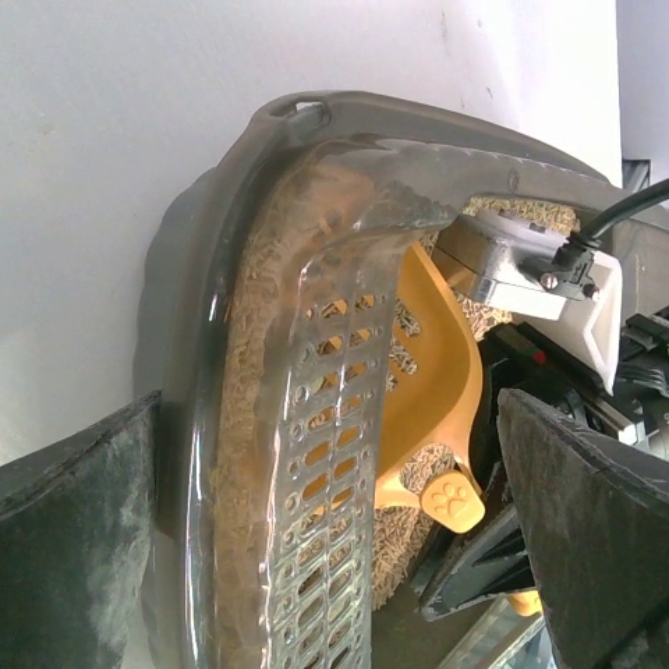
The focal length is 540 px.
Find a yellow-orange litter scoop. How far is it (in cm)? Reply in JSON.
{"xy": [431, 403], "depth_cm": 20.4}
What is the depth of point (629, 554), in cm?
8.2
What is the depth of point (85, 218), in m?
0.160
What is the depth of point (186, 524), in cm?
13.0
